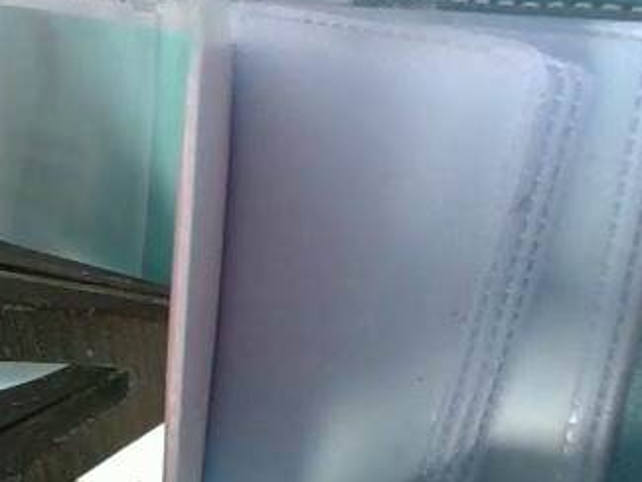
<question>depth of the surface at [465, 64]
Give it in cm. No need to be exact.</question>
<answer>9 centimeters</answer>
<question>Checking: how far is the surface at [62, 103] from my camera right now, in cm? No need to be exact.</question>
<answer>14 centimeters</answer>
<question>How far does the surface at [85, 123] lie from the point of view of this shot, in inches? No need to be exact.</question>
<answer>5 inches</answer>
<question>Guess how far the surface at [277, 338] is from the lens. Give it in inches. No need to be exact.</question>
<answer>4 inches</answer>
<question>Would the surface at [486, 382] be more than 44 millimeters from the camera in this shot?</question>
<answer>yes</answer>
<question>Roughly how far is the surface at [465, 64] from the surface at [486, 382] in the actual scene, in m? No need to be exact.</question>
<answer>0.04 meters</answer>
